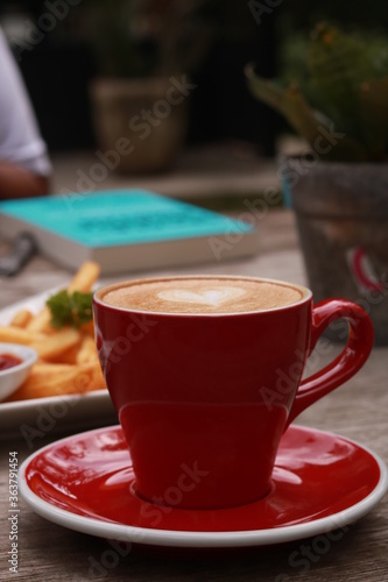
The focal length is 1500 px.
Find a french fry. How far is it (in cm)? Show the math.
Pixel: (56, 343)
Edge pixels: (36, 350), (78, 334)
Apparent size = √((78 - 36)² + (350 - 334)²) = 45 px
Actual size ≈ 2.4 cm
Depth = focal length · actual size / apparent size = 1500 · 2.4 / 45 = 80.0 cm
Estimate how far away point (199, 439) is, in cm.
61.6
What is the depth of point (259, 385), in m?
0.61
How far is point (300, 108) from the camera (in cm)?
84.1
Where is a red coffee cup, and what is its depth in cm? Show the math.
Pixel: (217, 389)
Edge pixels: (124, 431), (371, 324)
Apparent size = √((371 - 124)² + (431 - 324)²) = 269 px
Actual size ≈ 11.1 cm
Depth = focal length · actual size / apparent size = 1500 · 11.1 / 269 = 61.9 cm
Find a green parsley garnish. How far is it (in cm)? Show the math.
Pixel: (70, 309)
Edge pixels: (50, 311), (91, 306)
Apparent size = √((91 - 50)² + (311 - 306)²) = 41 px
Actual size ≈ 2.2 cm
Depth = focal length · actual size / apparent size = 1500 · 2.2 / 41 = 80.5 cm
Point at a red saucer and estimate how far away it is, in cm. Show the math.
Pixel: (279, 517)
Edge pixels: (23, 492), (383, 492)
Apparent size = 383 - 23 = 360 px
Actual size ≈ 15.0 cm
Depth = focal length · actual size / apparent size = 1500 · 15.0 / 360 = 62.5 cm
